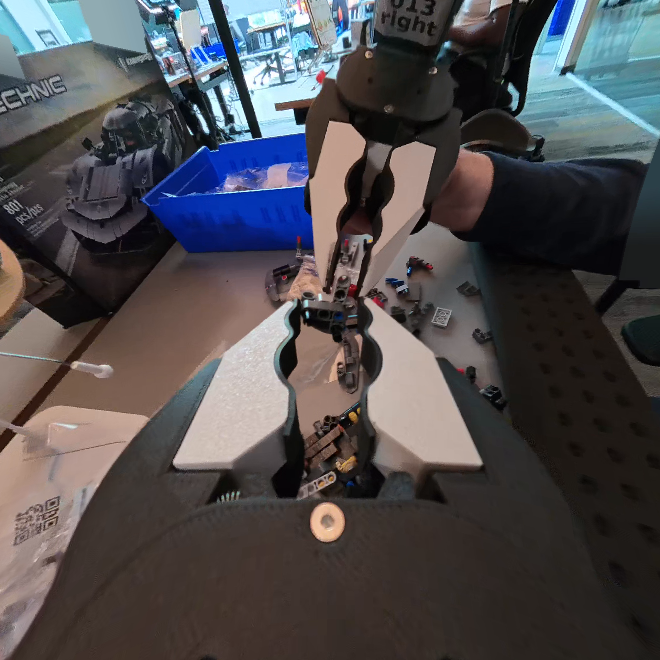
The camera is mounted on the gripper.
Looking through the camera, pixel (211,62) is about 2673 millimetres away.
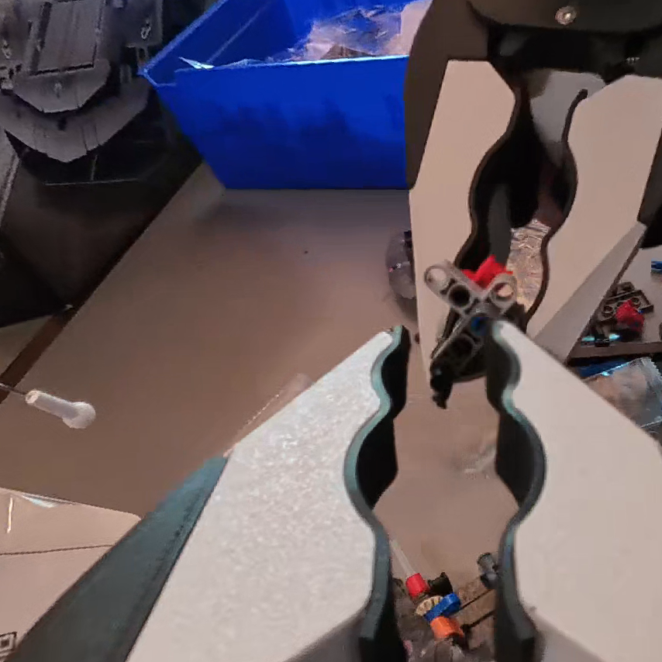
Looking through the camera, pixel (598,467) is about 84 millimetres away.
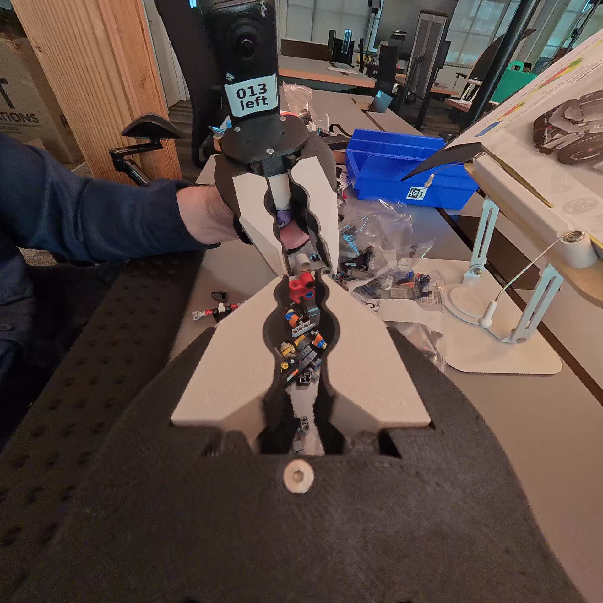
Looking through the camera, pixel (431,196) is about 602 millimetres away.
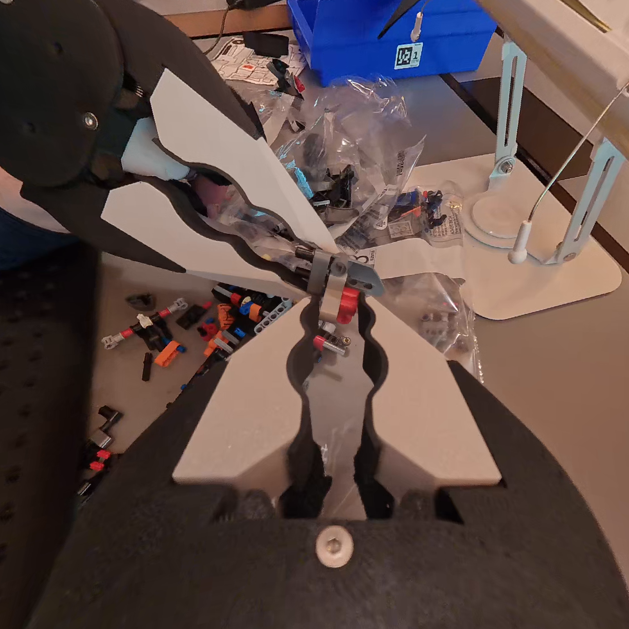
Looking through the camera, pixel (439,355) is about 94 millimetres away.
